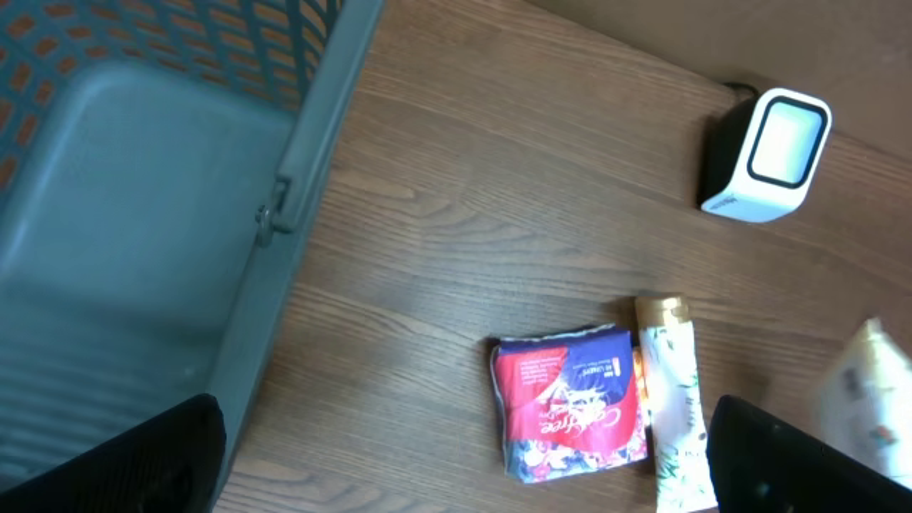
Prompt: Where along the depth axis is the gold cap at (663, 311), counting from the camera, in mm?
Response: 440 mm

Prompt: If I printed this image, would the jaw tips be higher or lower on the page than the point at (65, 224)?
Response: lower

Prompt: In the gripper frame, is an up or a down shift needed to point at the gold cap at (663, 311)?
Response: down

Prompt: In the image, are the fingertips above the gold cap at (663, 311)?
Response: no

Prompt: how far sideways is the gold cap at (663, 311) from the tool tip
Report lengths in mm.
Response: 195 mm right

